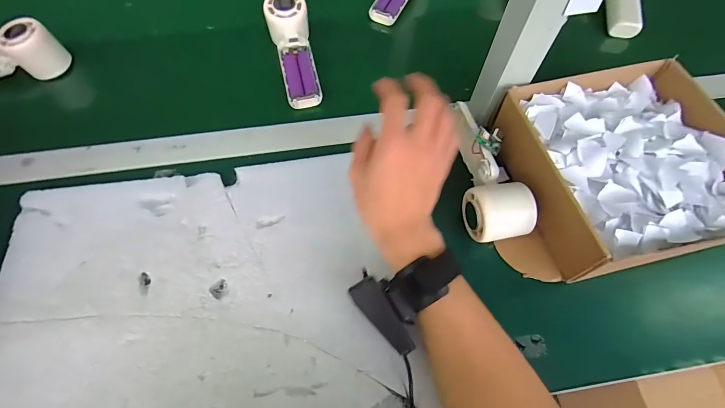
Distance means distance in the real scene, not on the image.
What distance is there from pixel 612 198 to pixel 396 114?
0.735 feet

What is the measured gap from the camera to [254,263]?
1.215 ft

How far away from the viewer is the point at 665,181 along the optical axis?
13.82 inches

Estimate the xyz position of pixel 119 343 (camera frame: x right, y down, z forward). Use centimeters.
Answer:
(-22.2, 12.7, 33.1)

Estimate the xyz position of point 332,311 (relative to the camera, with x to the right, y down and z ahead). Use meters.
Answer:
(-0.028, 0.102, 0.347)

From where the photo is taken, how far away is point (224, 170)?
41.9cm

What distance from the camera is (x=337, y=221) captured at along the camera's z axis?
1.284 feet

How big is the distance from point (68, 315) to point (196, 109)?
0.33m

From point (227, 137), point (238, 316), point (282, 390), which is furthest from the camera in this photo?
point (227, 137)

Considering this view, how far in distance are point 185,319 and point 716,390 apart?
0.94 meters

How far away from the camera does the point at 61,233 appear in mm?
375

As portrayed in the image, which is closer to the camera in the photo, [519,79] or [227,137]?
[519,79]

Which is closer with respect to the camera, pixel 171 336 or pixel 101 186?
pixel 171 336

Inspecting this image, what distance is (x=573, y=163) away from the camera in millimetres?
364

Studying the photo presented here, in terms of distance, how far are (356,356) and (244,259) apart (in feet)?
0.48

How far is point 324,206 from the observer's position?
0.40 m

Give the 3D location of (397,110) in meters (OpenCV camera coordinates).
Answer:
(0.029, -0.078, 0.303)

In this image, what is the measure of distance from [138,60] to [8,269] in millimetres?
324

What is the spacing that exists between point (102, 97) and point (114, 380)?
0.42 meters

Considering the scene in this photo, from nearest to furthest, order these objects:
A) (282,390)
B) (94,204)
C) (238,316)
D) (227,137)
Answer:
(282,390) < (238,316) < (94,204) < (227,137)

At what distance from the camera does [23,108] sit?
0.50 metres

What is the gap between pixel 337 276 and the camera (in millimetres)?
364

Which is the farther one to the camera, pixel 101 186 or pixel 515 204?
pixel 101 186
